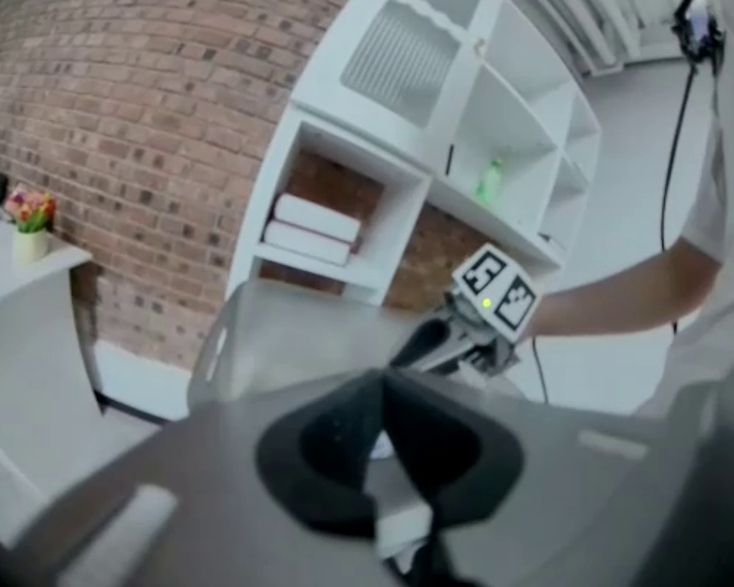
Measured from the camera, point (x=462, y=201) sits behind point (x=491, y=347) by 0.257 m.
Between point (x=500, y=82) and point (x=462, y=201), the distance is 0.327 m.
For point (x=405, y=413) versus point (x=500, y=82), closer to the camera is point (x=405, y=413).
